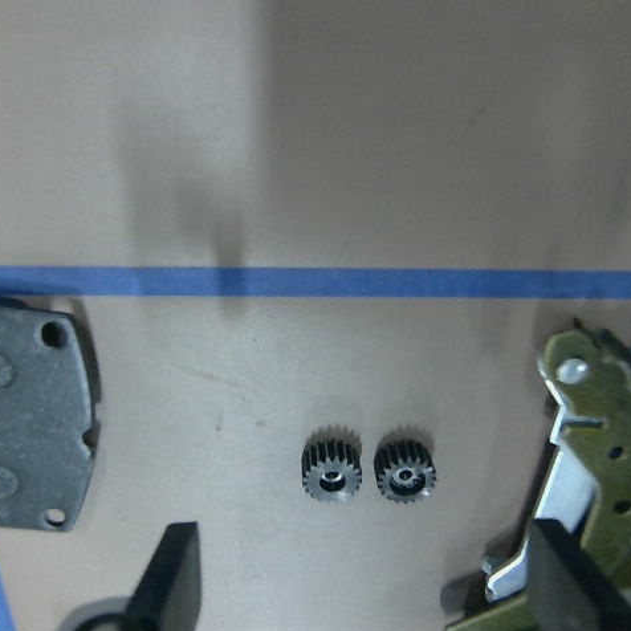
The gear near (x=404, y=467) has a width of 21 mm.
